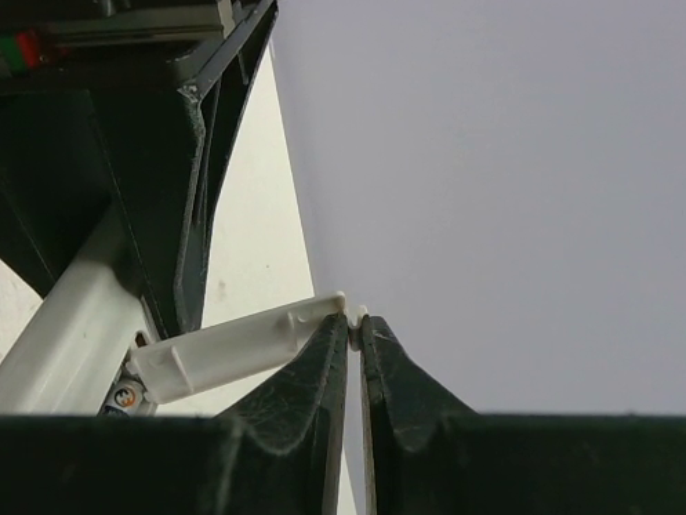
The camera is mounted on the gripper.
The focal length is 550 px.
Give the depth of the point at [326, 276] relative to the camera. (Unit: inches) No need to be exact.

32 in.

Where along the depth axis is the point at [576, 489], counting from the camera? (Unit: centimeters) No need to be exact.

3 cm.

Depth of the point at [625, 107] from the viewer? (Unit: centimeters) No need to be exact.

66 cm.

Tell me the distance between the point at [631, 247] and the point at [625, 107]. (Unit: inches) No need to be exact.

7 in.

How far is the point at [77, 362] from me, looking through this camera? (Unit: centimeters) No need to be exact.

12 cm.

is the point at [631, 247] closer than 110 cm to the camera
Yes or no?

Yes.

